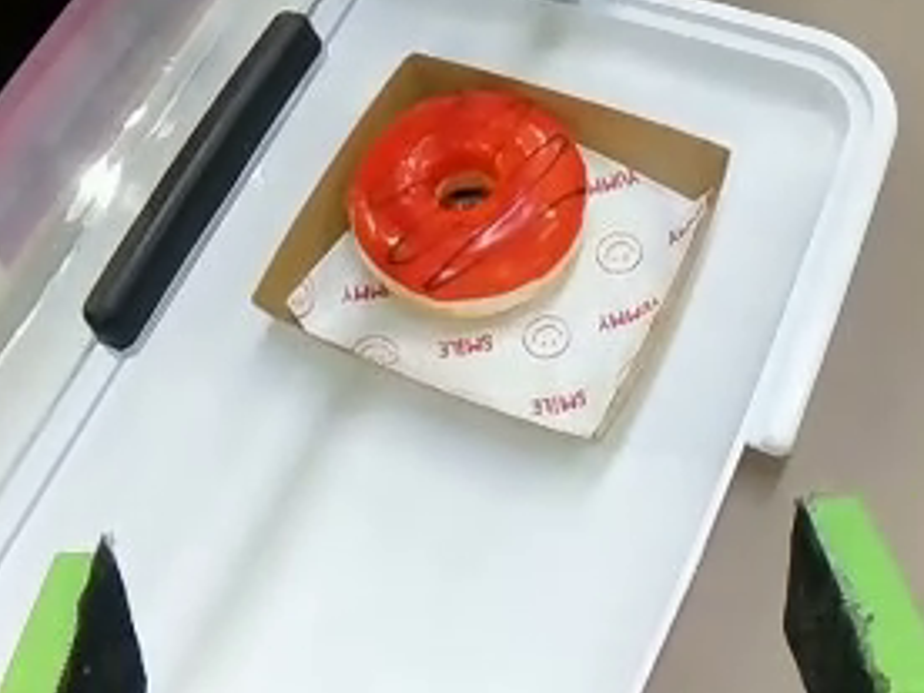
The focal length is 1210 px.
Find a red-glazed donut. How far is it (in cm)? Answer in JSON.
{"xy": [470, 195], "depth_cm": 47.5}
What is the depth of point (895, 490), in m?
0.401
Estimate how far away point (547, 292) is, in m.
0.463
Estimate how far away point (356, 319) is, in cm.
46.7
